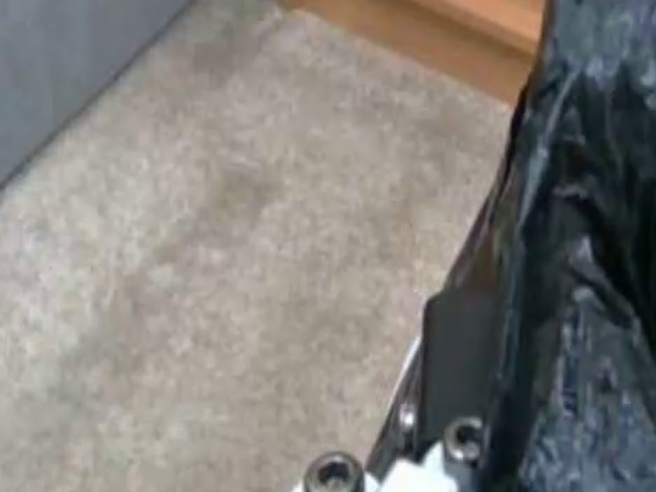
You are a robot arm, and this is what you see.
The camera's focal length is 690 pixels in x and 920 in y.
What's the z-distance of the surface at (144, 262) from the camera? It's about 543 millimetres away.
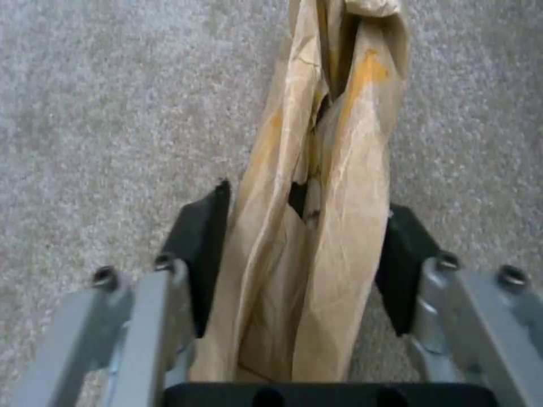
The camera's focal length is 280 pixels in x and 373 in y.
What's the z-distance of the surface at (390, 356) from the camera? It's about 139 millimetres away.
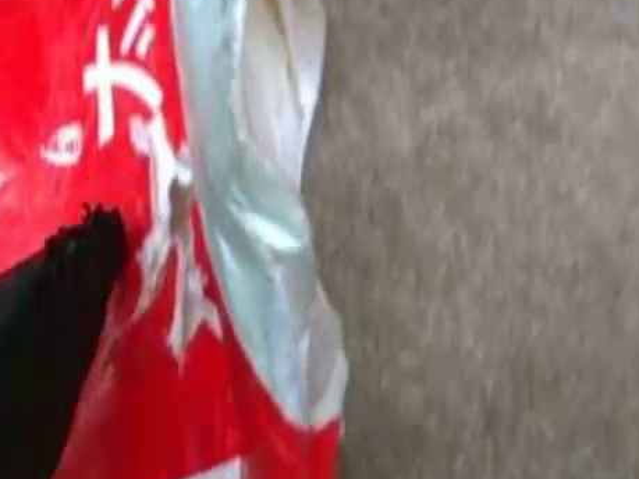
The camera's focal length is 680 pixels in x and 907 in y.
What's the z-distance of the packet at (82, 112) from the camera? It's about 136 millimetres away.
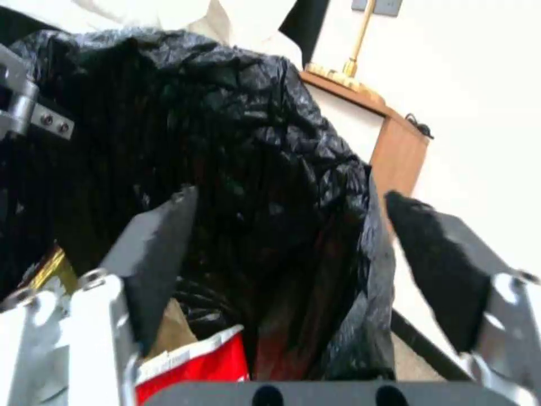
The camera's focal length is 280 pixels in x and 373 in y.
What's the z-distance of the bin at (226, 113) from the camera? It's about 208 millimetres away.
